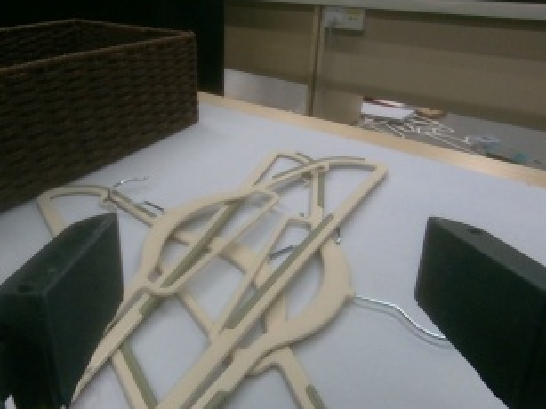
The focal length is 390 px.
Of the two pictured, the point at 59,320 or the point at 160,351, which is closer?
the point at 59,320

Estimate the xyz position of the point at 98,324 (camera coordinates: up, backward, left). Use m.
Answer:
(-0.026, -0.080, 0.038)

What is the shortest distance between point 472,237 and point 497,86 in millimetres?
1592

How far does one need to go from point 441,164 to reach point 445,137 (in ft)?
5.813

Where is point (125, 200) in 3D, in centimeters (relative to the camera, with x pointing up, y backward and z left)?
(0.4, -36.4, 14.4)

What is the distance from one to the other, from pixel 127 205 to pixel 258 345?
0.198 metres

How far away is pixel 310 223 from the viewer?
346 millimetres

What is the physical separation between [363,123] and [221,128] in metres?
1.878

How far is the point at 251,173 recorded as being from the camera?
0.420 m

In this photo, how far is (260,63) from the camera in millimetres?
1996

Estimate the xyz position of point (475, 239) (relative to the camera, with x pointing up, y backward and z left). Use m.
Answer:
(-0.008, -0.088, -0.044)

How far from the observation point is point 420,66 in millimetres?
1567

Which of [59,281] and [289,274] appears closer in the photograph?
[59,281]

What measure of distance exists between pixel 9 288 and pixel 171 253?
24.8cm

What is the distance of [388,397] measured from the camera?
0.213 meters

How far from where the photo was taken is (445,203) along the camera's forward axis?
1.260 feet

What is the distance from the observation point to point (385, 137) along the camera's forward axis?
550 mm

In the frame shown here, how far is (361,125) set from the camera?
7.422 ft

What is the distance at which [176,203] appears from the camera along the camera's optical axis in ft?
1.202

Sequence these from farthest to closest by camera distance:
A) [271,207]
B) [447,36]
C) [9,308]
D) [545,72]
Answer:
[447,36]
[545,72]
[271,207]
[9,308]

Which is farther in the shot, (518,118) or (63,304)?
(518,118)

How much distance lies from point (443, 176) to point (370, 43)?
4.569 ft

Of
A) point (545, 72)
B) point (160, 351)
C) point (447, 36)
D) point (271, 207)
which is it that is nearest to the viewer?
point (160, 351)
